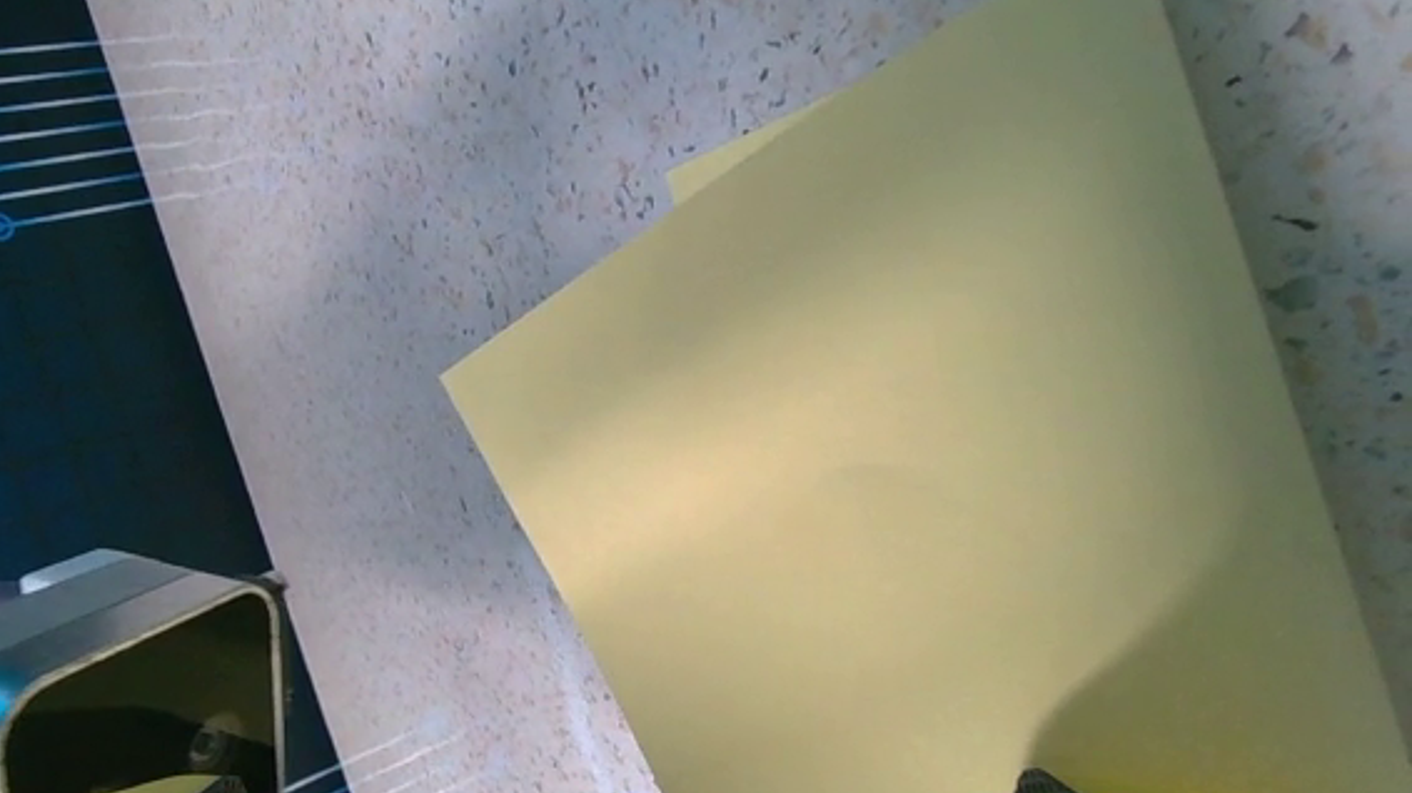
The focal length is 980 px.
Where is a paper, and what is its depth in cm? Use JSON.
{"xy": [904, 475], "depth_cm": 9.5}
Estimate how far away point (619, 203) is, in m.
0.194
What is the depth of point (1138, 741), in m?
0.095
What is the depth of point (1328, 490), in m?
0.102
